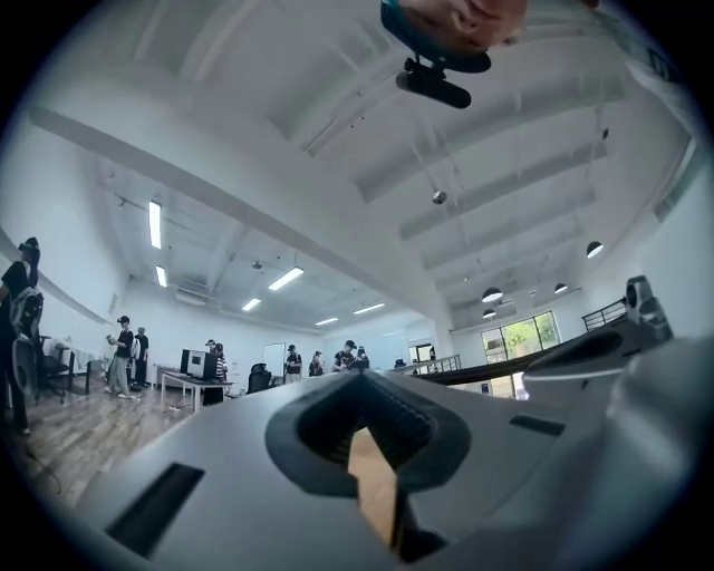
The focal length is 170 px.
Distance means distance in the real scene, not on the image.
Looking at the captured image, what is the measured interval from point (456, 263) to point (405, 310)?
218.5cm

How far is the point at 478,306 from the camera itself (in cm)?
525.1

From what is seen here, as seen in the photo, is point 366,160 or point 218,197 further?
point 366,160

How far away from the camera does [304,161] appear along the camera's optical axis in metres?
1.621

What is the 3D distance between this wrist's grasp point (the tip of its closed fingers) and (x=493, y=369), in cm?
95.1

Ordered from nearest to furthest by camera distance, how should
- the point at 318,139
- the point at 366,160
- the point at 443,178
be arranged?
the point at 318,139 → the point at 366,160 → the point at 443,178

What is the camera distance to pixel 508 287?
189.45 inches

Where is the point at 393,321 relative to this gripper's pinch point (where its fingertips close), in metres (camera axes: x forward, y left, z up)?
(5.309, -1.186, -1.111)

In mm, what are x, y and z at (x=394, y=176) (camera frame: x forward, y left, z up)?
(2255, -565, 1680)

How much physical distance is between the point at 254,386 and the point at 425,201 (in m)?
4.120

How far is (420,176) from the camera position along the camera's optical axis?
2308 millimetres

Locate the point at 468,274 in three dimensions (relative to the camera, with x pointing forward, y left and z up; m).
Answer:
(4.703, -3.477, 0.373)

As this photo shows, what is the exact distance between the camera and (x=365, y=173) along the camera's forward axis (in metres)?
2.226

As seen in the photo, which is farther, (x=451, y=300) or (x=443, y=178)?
(x=451, y=300)

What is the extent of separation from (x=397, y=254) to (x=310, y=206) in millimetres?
1977

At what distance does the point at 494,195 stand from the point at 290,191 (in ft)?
11.495

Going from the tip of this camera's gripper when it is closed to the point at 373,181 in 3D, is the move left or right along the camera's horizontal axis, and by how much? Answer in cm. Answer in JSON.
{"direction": "right", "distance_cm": 24.1}

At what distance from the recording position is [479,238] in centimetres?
359.9

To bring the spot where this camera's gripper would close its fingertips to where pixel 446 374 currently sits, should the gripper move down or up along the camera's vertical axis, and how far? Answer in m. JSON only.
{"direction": "down", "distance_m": 0.442}

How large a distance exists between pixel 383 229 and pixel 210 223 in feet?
10.458

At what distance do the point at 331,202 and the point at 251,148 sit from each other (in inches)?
39.65

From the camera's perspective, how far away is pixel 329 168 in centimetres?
200.0

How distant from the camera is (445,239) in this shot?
3.635 metres

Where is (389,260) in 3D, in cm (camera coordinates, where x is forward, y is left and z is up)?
(267.8, -53.2, 43.0)

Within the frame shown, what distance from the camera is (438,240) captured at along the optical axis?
3.677 meters

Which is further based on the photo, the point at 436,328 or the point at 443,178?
the point at 436,328

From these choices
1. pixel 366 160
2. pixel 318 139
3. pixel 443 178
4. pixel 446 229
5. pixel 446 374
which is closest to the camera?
pixel 446 374
